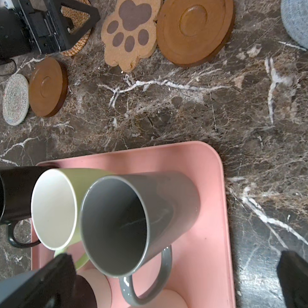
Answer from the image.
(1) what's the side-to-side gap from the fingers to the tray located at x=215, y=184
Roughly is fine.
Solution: right 5 cm
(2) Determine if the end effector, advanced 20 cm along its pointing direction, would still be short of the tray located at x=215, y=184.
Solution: no
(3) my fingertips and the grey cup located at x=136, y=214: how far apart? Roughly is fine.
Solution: 16 cm
